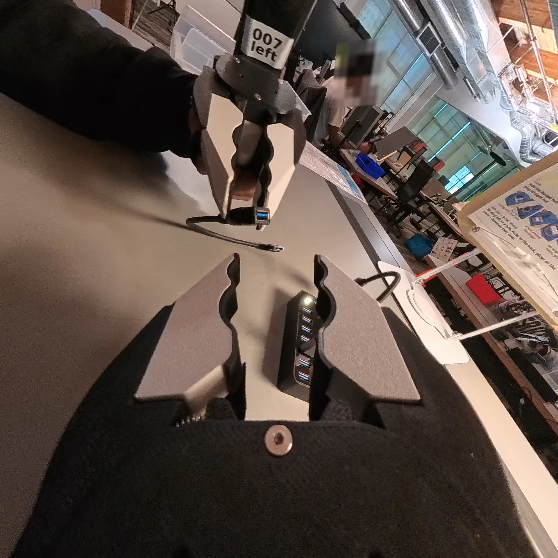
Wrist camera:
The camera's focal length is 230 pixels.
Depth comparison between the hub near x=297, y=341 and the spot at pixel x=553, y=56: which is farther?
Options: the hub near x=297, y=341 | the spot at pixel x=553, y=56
the spot at pixel x=553, y=56
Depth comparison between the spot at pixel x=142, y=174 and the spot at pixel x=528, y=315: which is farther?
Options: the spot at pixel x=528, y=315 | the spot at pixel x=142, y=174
the spot at pixel x=528, y=315
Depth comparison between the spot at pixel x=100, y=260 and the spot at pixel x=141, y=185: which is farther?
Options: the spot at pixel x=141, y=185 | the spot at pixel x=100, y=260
the spot at pixel x=141, y=185
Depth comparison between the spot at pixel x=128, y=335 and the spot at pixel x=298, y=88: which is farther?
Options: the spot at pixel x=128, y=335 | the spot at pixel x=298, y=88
the spot at pixel x=298, y=88
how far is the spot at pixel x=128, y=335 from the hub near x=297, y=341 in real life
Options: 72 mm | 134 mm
134 mm
